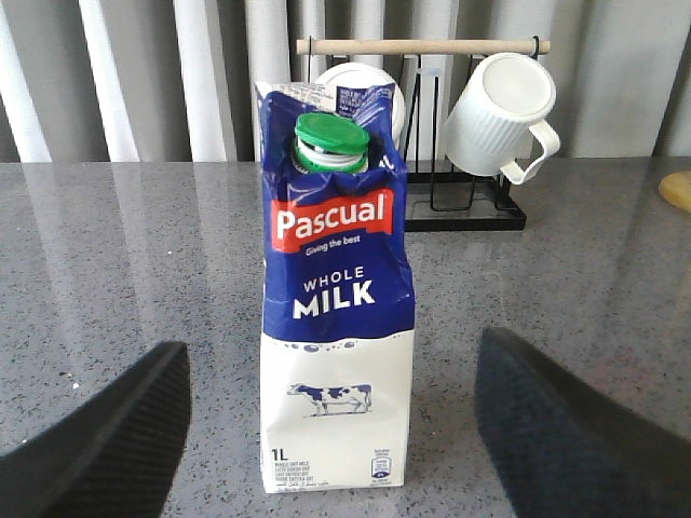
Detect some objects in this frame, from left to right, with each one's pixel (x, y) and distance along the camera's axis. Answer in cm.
1. blue white milk carton: [337, 339], 22.8 cm
2. black metal mug rack: [443, 198], 61.3 cm
3. white mug: [507, 96], 47.1 cm

